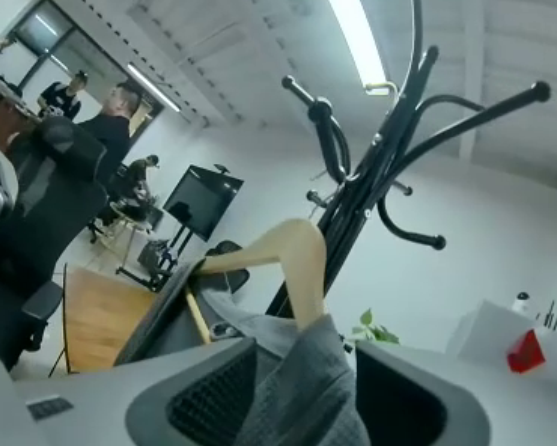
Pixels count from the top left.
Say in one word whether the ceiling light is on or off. On
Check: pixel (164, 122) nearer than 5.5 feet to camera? no
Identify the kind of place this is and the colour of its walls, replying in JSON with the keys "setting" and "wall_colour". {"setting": "indoor office or workshop", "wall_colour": "white"}
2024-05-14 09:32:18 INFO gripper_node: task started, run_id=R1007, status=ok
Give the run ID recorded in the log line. R1007
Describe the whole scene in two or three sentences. A tilted view of a white-walled office or workshop shows a black coat rack with curved hooks and, in front of it, a grey garment on a light wooden hanger. Dark gripper jaws are at the bottom edge, and a red object sits on the right. In the background there are several people, a black office chair, a wooden table and a screen on a stand.
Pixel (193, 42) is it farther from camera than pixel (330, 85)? yes
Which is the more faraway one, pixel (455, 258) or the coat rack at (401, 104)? That would be pixel (455, 258).
